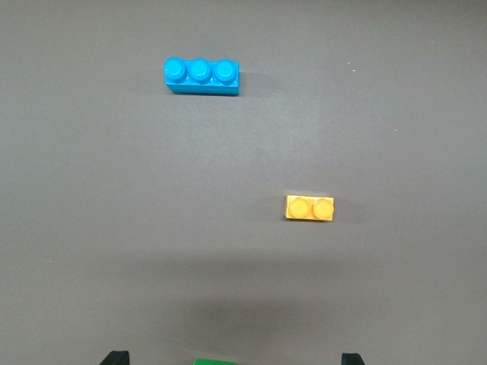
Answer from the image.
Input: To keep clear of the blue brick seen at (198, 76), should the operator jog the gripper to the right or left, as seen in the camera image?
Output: right
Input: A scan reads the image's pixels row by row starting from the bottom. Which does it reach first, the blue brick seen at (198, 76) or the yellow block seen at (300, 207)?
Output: the yellow block
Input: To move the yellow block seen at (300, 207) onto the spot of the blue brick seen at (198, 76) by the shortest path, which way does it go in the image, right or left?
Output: left
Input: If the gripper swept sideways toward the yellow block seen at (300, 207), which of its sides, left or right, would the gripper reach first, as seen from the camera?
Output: left
